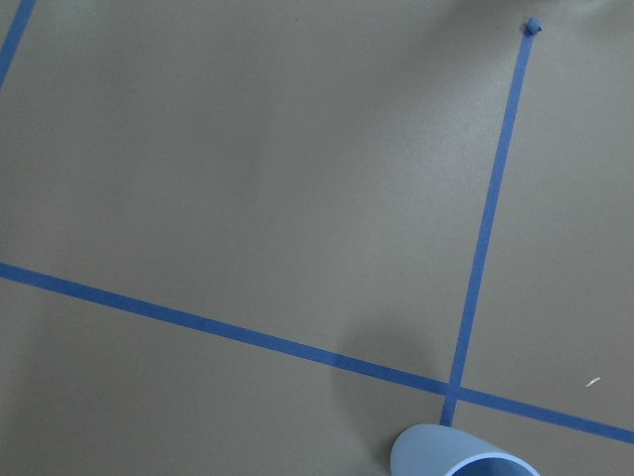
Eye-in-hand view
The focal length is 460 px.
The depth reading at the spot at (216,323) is 34 cm.
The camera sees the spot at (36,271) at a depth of 33 cm.
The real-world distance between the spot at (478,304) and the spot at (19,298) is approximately 35 cm.
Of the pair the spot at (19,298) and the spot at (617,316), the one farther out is the spot at (617,316).
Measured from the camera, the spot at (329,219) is 36 cm away.
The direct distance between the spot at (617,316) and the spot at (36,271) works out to 47 cm.
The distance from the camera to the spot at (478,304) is 38 cm.
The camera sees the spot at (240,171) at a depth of 36 cm.
